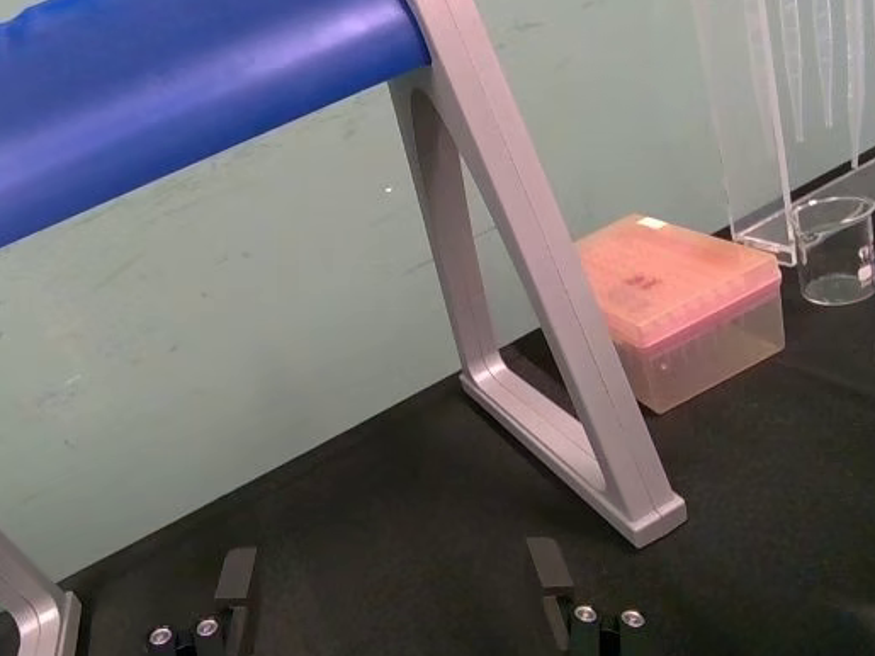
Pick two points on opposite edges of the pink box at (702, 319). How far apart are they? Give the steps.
Actual size: about 8.8 cm
Edges: (659, 219), (727, 378)
Apparent size = sqrt((727 - 659)^2 + (378 - 219)^2) = 173 px
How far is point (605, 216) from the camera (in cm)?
75.1
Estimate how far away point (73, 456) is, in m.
0.672
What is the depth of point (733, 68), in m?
0.304
